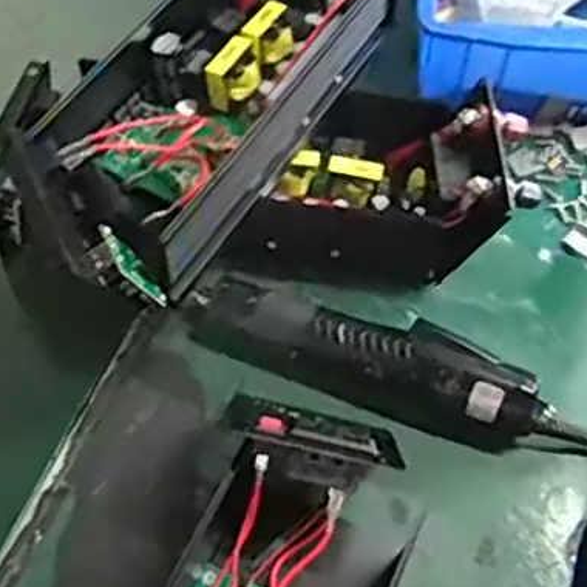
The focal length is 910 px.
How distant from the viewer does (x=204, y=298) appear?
1.805 feet

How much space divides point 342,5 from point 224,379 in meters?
0.24

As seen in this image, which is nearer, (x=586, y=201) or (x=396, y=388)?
(x=396, y=388)

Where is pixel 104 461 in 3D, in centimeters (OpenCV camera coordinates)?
(-10.7, 9.5, 51.0)

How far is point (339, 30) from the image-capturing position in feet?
1.81

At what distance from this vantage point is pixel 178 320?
1.858ft

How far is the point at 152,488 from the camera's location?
502 mm

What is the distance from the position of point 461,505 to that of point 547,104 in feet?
1.03

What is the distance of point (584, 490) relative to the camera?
0.50m

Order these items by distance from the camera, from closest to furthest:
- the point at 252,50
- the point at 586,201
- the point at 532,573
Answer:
1. the point at 532,573
2. the point at 252,50
3. the point at 586,201

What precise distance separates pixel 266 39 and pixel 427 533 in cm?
30.8

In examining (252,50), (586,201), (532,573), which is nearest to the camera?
(532,573)

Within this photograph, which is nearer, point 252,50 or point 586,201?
point 252,50

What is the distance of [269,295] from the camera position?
21.11 inches

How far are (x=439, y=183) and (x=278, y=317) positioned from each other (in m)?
0.12

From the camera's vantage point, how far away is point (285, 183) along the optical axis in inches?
22.90

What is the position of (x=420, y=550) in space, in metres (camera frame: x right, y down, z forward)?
(0.068, 0.137, 0.478)

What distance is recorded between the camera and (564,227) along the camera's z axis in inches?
23.80

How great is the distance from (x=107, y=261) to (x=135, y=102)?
0.14m

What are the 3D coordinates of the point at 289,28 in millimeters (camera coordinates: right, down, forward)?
(-2, -163, 569)

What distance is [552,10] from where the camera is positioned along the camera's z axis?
0.67 meters

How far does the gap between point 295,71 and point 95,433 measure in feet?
0.79

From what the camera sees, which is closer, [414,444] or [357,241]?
[414,444]
